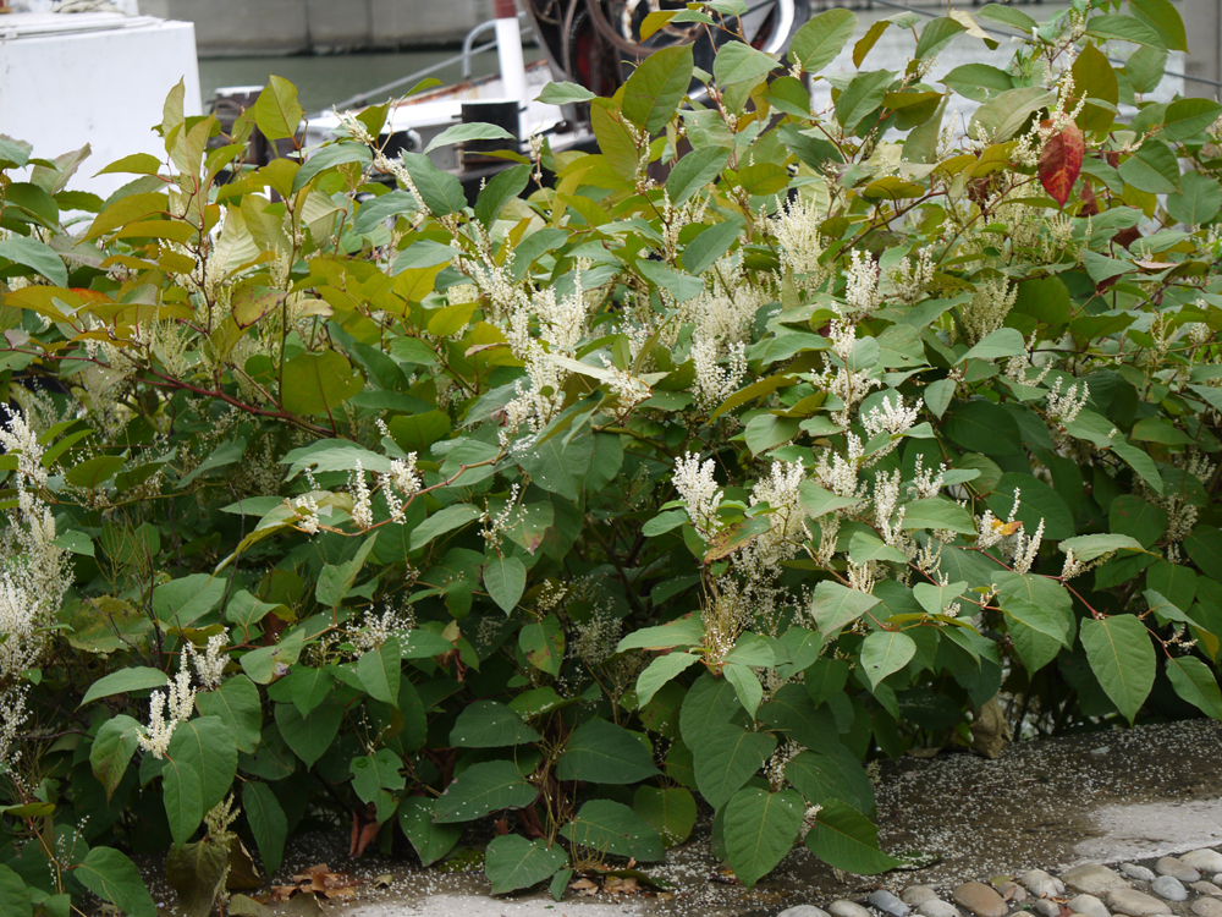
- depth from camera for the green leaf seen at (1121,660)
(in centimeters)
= 159.7
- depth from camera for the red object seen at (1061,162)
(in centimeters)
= 177.2
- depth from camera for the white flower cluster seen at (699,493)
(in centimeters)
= 157.2
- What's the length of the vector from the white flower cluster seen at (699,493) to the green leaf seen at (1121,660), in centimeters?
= 46.1
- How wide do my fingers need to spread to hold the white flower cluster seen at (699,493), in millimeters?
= 42
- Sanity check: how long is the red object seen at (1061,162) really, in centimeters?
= 8.9
